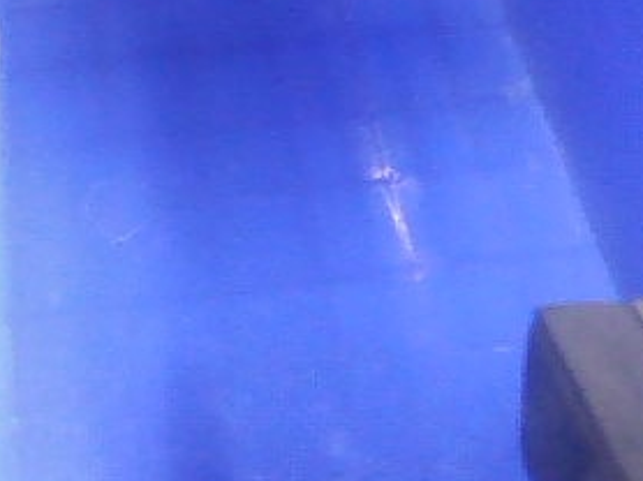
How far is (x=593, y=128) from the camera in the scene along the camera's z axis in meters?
0.36

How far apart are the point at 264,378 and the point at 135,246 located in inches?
2.26

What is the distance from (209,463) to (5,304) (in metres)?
0.08

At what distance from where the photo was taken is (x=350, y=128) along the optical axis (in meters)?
0.38

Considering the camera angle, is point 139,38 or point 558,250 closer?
point 558,250

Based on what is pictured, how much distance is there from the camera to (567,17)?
1.215ft

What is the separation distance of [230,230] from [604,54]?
126 mm

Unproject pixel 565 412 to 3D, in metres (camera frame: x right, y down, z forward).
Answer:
(0.021, 0.014, 0.103)

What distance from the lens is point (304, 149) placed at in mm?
377

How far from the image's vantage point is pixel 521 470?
0.33 metres

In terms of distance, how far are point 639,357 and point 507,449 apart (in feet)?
0.77

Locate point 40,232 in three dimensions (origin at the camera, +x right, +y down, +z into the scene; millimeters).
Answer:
(-87, -2, 348)

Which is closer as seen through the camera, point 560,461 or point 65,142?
point 560,461

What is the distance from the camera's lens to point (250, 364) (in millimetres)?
335

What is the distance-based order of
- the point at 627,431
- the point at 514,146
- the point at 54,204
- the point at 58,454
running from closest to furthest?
1. the point at 627,431
2. the point at 58,454
3. the point at 54,204
4. the point at 514,146

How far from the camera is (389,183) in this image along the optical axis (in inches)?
14.70

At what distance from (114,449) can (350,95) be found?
14.5cm

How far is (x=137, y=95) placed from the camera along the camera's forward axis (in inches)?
14.95

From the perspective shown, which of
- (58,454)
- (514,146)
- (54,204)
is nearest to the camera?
(58,454)

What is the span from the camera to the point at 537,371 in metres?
0.11

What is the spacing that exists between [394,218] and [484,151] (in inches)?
1.66

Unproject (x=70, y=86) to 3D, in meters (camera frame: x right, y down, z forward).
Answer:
(-0.085, -0.052, 0.379)
